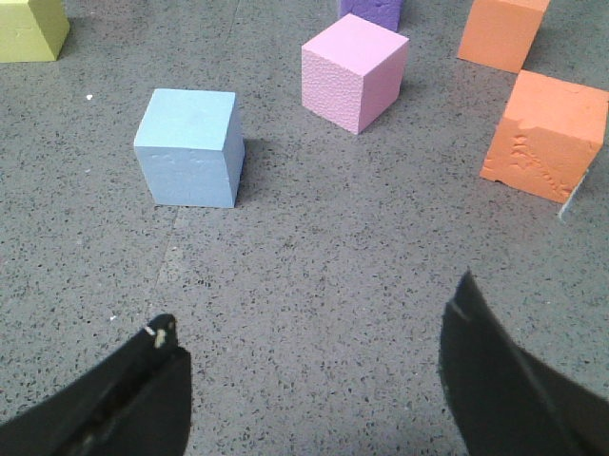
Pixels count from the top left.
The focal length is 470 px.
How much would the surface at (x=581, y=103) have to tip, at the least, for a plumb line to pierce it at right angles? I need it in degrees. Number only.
1
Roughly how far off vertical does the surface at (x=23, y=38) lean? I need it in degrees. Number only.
1
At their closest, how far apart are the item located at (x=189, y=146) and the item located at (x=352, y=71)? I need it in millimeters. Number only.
71
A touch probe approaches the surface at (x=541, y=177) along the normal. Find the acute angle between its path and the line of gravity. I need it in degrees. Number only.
89
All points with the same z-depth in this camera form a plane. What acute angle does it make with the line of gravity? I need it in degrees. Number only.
54
